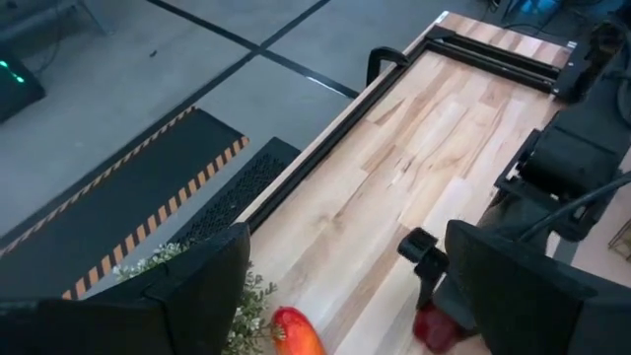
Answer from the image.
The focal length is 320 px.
To slide the dark red fruit seen at <439, 331> away from the orange pepper seen at <299, 341>, which way do I push it, right or left, from the camera's view?
a: left
b: right
b: right
If this shot were displayed unmirrored, unlike a selfie preview, is the orange pepper seen at <299, 341> on the right or left of the dark red fruit seen at <439, 331>?
a: right
b: left
b: left
